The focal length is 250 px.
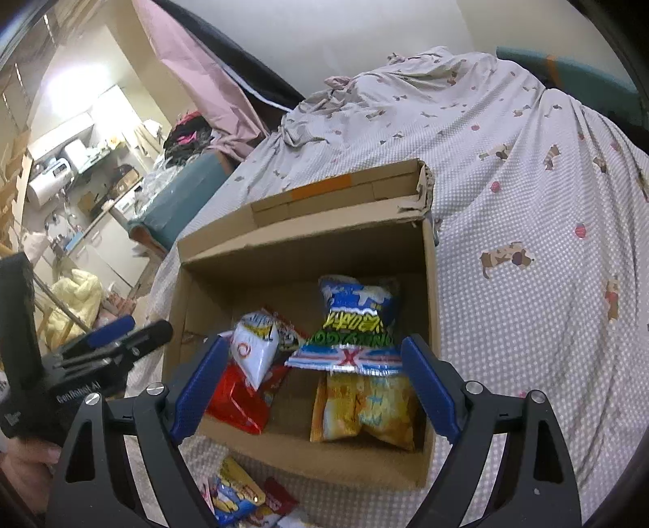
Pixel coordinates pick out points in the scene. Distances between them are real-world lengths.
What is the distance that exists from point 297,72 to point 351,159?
3.336 feet

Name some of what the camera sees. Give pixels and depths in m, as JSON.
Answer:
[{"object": "yellow packet", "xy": [365, 410], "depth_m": 0.178}, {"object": "open cardboard box", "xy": [430, 284], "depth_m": 0.141}, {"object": "blue packet", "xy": [357, 321], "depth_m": 0.188}, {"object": "red packet", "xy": [235, 402], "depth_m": 0.221}]

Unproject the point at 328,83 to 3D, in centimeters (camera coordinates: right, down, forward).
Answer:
(6.8, -86.9, 93.3)

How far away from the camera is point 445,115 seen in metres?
0.544

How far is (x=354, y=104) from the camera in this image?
0.840 metres

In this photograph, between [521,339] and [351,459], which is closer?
[351,459]

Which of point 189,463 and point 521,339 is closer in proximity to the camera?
point 521,339

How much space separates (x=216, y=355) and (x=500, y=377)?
24.0 centimetres

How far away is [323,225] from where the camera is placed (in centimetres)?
21.3

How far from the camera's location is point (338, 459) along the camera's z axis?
0.510 ft

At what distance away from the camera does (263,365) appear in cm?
21.1

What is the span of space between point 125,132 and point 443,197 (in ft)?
11.060

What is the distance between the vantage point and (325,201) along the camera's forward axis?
14.43 inches

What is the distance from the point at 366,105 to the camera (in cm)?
79.9

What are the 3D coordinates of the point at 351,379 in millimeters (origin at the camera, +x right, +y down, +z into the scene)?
(31, 94, 197)

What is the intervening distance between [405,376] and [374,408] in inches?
1.41

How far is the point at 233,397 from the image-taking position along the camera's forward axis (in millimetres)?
224

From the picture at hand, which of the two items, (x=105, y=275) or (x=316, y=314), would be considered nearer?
(x=316, y=314)
